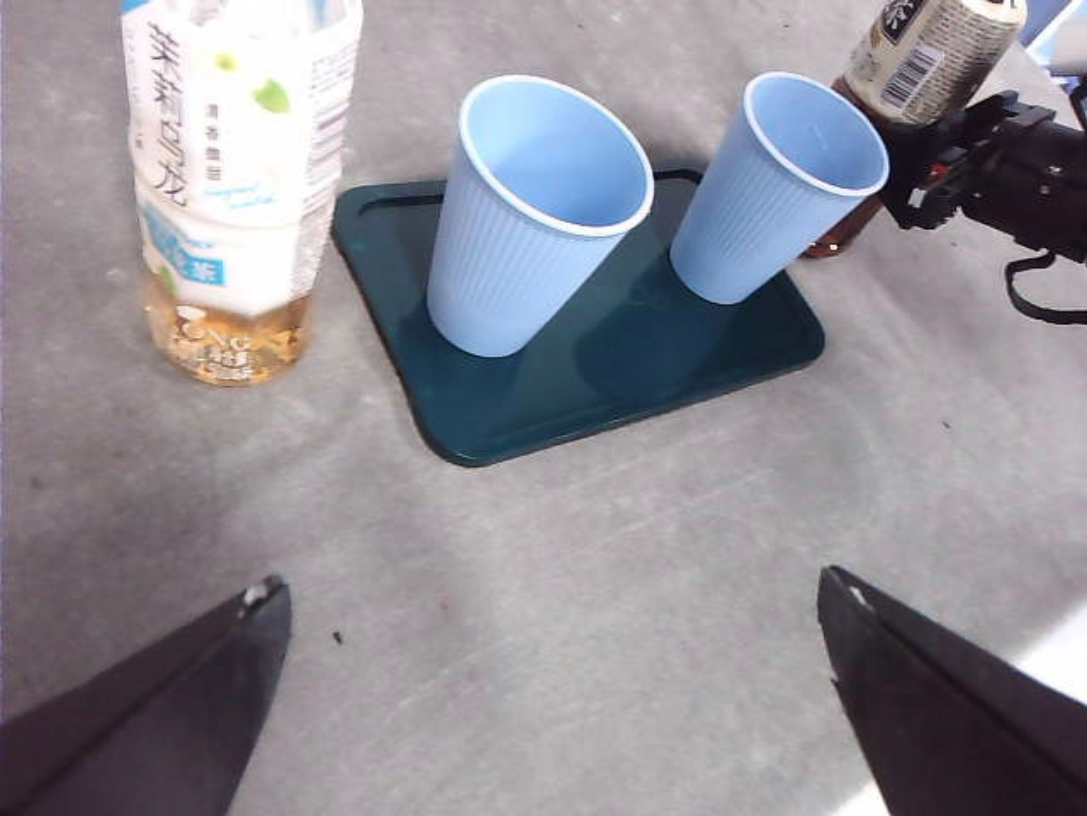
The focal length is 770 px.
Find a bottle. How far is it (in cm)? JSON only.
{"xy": [240, 84], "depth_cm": 20.3}
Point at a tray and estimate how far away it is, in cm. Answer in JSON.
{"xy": [636, 347], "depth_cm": 42.0}
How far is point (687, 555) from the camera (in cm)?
37.1
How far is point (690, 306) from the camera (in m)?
0.452
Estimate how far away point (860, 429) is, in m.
0.459
